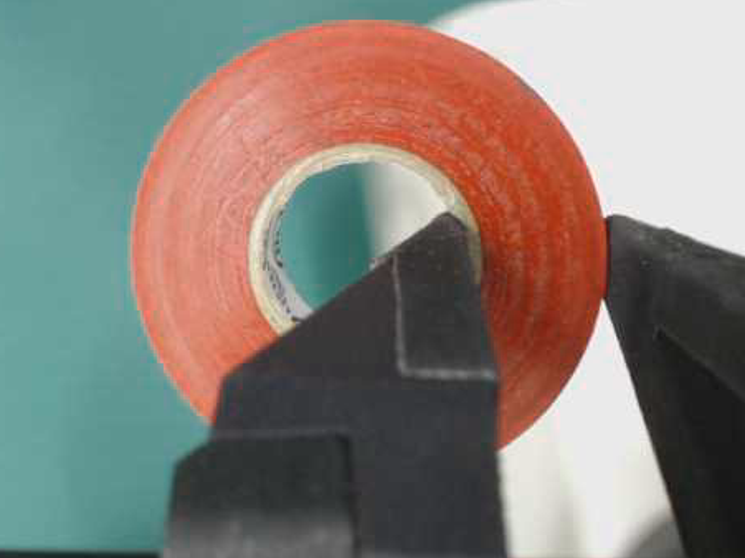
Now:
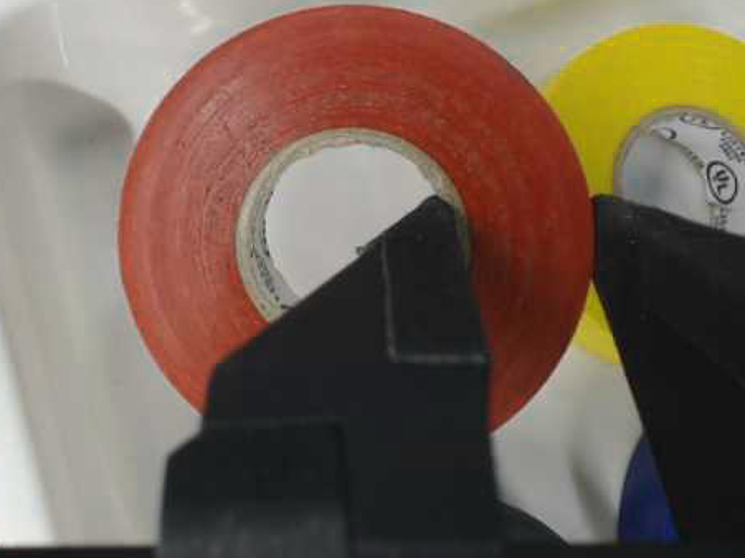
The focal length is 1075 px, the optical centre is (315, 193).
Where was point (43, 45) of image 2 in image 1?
hidden
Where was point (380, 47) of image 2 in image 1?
moved
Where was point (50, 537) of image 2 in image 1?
hidden
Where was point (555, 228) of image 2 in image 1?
moved
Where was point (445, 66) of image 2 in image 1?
moved
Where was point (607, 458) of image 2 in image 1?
out of view
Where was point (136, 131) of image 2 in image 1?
hidden
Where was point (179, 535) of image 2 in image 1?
on the gripper
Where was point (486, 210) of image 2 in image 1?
moved
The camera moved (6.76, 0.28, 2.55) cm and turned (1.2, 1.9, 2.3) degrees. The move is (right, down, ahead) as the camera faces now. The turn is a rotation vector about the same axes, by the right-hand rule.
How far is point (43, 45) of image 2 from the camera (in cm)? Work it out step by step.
In image 1: hidden, so can't triangulate
Estimated depth ≈ 19.5 cm
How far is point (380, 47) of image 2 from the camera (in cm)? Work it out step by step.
In image 1: it moved, so can't triangulate
Estimated depth ≈ 15.4 cm
